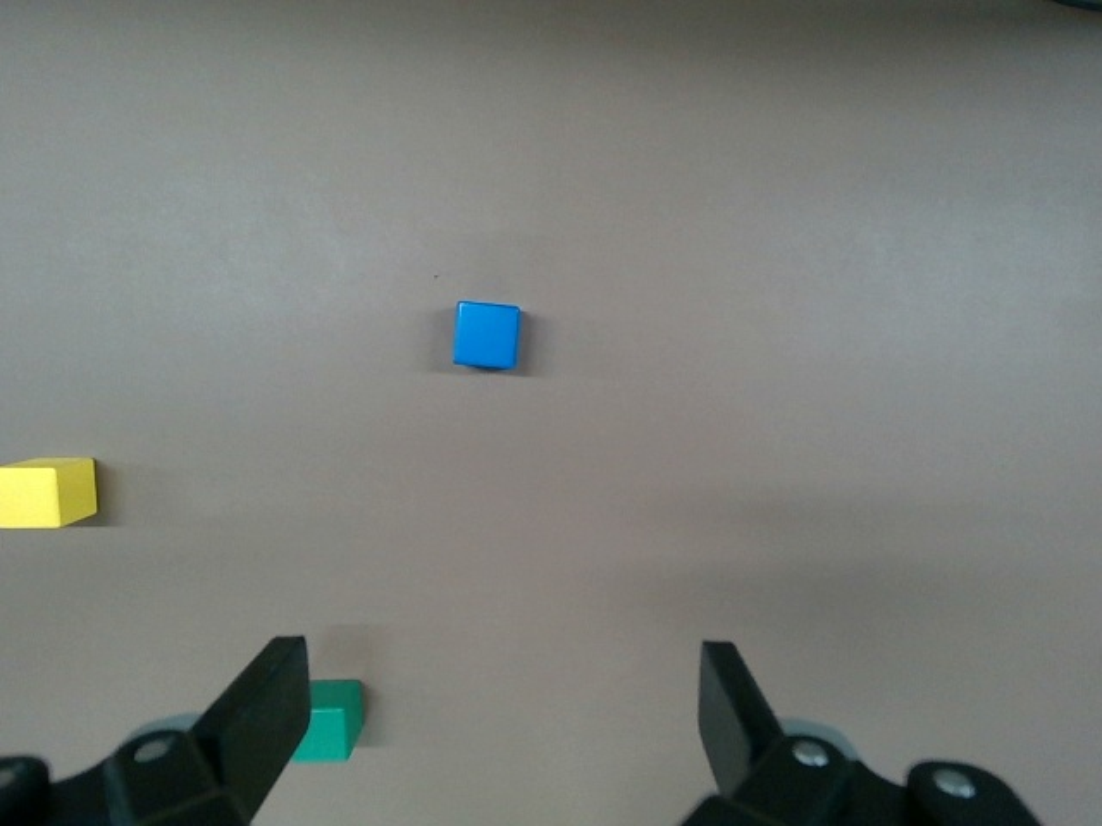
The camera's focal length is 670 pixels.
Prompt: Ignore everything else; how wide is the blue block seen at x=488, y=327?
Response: Measured across, the blue block seen at x=488, y=327 comes to 2.0 inches.

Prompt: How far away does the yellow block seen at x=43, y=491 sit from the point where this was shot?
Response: The camera sees the yellow block seen at x=43, y=491 at a depth of 20.1 inches.

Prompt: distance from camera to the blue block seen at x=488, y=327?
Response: The picture puts the blue block seen at x=488, y=327 at a depth of 20.7 inches.

